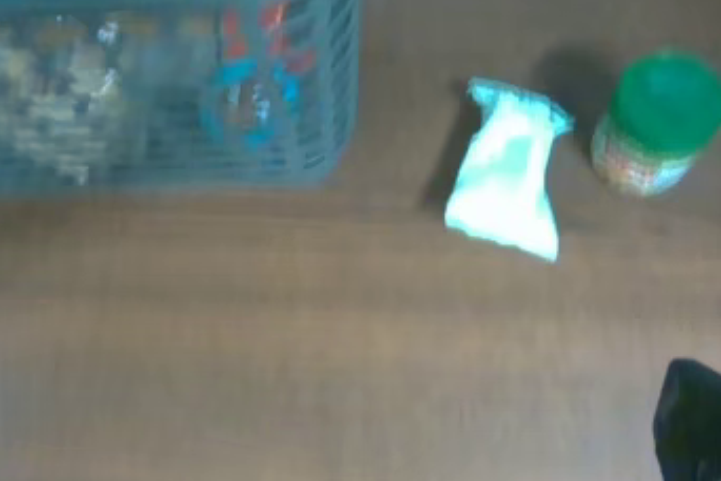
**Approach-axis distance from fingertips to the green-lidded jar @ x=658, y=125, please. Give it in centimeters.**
31.7 centimeters

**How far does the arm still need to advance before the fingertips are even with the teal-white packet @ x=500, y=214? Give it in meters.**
0.325 meters

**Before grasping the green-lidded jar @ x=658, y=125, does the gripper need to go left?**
nope

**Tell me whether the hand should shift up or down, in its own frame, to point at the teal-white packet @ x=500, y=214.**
down

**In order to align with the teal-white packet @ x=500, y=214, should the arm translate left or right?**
right

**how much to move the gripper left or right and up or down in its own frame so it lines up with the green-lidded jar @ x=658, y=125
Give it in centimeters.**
20.8 centimeters right / 9.4 centimeters down

